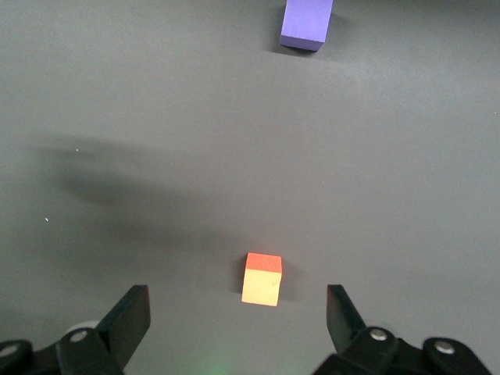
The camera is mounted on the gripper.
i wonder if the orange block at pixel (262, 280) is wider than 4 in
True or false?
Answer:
False.
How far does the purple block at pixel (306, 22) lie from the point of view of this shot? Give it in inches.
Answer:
Maybe 15.9 in.
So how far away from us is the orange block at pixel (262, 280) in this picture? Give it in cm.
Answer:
Close to 49.5 cm.
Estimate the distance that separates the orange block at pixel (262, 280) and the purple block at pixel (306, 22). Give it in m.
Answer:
0.389 m or so.
